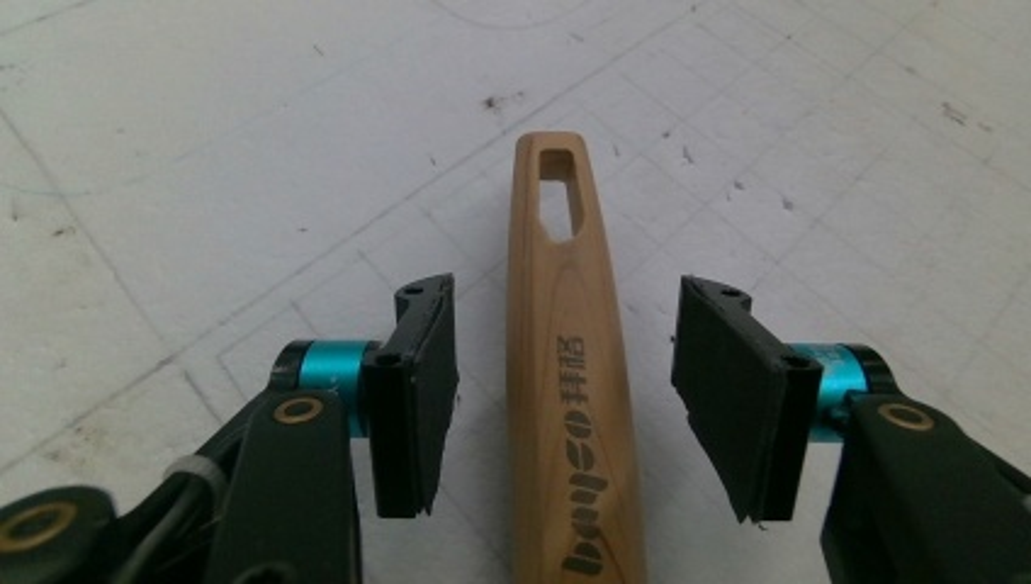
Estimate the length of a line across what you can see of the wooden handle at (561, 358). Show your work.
True size ~ 2.2 cm
Edges: (508, 360), (624, 356)
Size in the image = sqrt((624 - 508)**2 + (360 - 356)**2) = 116 px
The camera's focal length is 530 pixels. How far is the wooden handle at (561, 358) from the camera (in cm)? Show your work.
Depth = focal length * true size / size in the image = 530 * 2.2 / 116 = 10.1 cm
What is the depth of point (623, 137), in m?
0.154
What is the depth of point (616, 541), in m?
0.086
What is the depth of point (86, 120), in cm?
14.6
